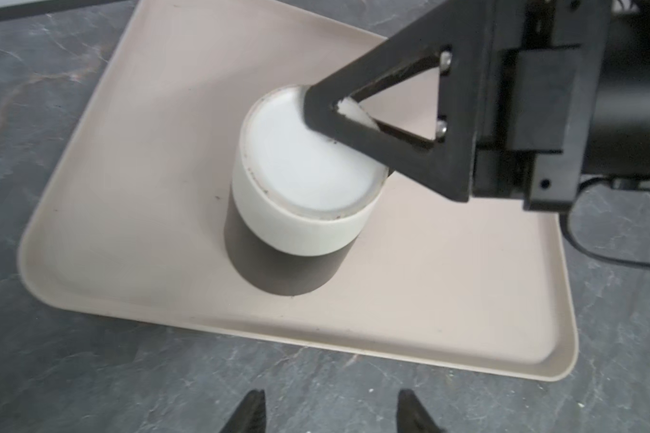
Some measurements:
How wide does the hand have to open to take the mug?
[A] 20.4 cm [B] 9.5 cm [C] 13.9 cm [D] 6.5 cm

[D] 6.5 cm

